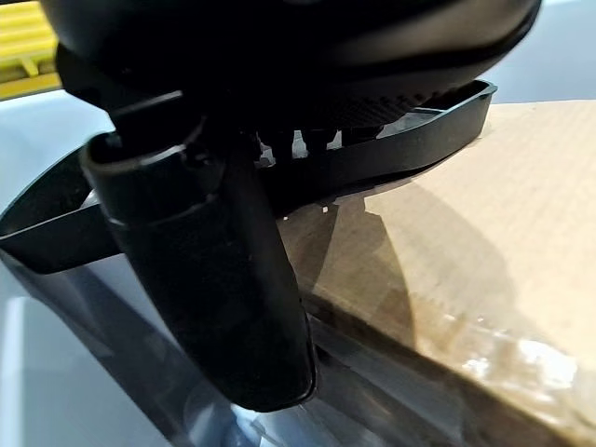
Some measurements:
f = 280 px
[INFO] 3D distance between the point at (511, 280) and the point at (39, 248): 20.1 cm
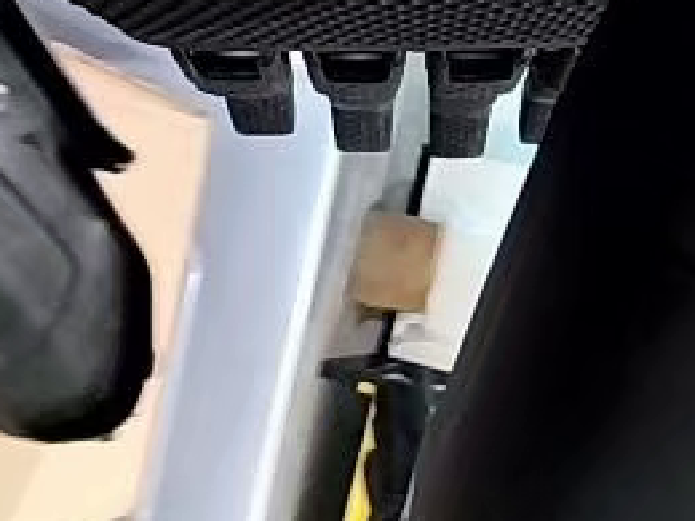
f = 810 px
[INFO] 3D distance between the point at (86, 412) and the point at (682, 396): 48.2 cm
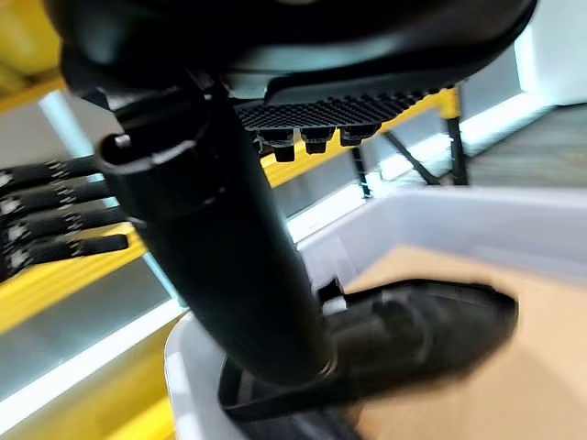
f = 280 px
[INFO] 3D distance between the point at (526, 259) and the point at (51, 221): 47.9 cm
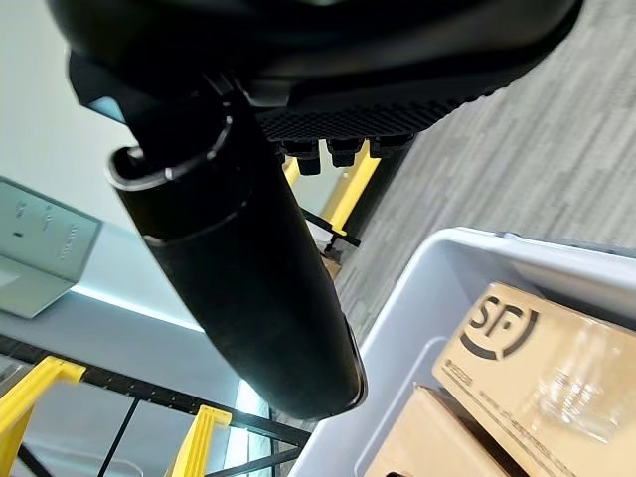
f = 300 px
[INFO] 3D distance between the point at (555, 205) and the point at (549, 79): 61.5 cm
